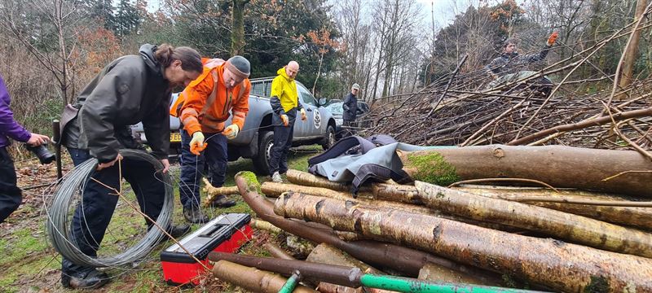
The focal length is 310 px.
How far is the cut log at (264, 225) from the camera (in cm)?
279.3
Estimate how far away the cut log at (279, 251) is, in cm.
238.3
